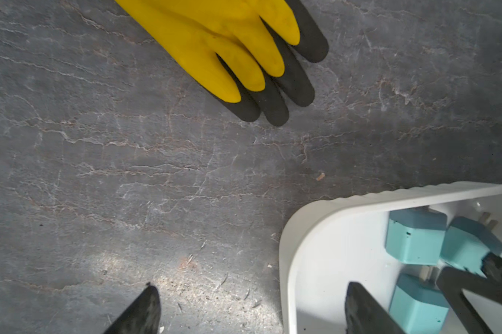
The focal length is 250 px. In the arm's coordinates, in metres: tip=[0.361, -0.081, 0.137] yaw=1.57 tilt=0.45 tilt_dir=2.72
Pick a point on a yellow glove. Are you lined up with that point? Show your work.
Yellow glove: at (212, 2)
Where the gripper would land: (221, 220)
Error right in the picture ≈ -0.007 m
Error up in the picture ≈ 0.155 m
Picture right, in the arm's axes = (cos(yaw), sin(yaw)) = (cos(1.57), sin(1.57)) = (0.001, 1.000)
Picture up, in the arm's axes = (-sin(yaw), cos(yaw)) = (-1.000, 0.001)
Move = error right × picture right + error up × picture up = -0.007 × (0.001, 1.000) + 0.155 × (-1.000, 0.001) = (-0.155, -0.007) m
Goal = tip + move = (0.361, -0.081) + (-0.155, -0.007) = (0.206, -0.088) m
Distance to move = √((-0.155)² + (-0.007)²) = 0.155 m
Lined up (within 0.02 m)? 0.155 ≥ 0.02, so no
